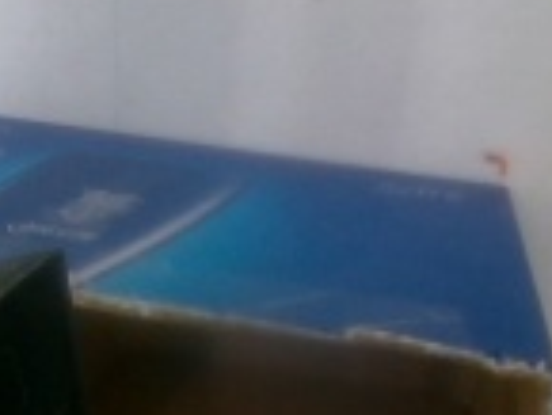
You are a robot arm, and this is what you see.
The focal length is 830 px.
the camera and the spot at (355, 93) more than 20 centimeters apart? Yes
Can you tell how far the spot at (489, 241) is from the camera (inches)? 9.8 inches
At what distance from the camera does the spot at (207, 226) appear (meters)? 0.234 meters
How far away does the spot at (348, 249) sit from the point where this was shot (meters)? 0.229 meters
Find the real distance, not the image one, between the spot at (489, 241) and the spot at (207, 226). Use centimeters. 8.6 centimeters
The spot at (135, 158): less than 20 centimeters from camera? No
